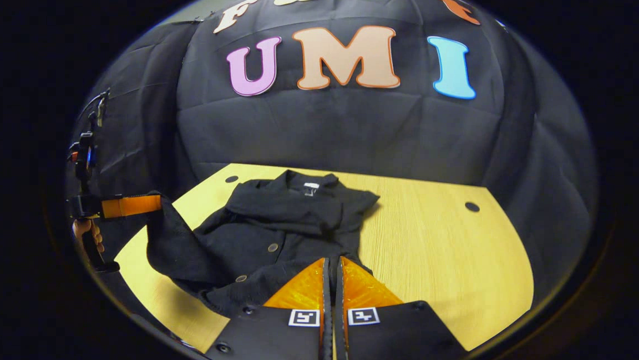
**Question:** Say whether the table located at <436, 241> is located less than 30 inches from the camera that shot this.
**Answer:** Yes

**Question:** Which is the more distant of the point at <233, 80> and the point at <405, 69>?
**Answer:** The point at <233, 80>

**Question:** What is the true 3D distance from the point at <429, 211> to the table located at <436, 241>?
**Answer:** 5.0 inches

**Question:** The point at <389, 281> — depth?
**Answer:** 9.6 inches

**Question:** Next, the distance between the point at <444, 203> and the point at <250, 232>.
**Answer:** 20.9 inches

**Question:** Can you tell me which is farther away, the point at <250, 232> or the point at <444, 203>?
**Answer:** The point at <444, 203>

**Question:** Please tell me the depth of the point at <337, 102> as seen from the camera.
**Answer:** 23.8 inches

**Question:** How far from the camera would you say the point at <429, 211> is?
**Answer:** 16.7 inches

